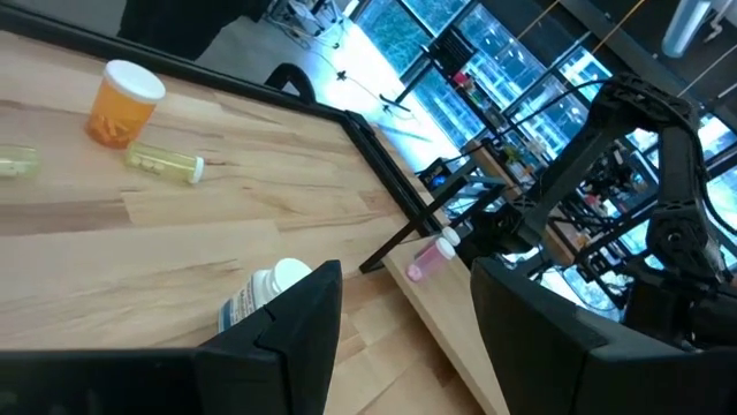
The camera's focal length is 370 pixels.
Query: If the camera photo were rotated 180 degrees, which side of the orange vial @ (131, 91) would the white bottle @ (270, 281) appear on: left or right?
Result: left
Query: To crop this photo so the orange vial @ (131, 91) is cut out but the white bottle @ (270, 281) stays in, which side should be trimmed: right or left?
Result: left
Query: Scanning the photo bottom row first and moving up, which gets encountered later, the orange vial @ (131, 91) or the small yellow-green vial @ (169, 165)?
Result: the orange vial
